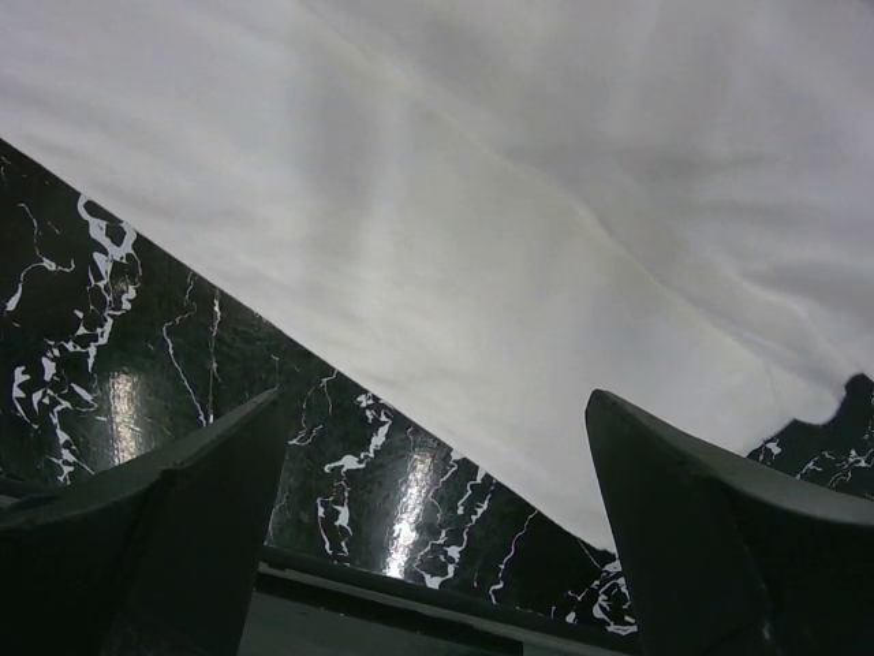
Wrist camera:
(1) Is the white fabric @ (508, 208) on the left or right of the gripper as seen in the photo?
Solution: right
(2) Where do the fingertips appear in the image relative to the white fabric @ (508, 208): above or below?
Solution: below
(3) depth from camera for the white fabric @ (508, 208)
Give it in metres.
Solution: roughly 0.207 metres
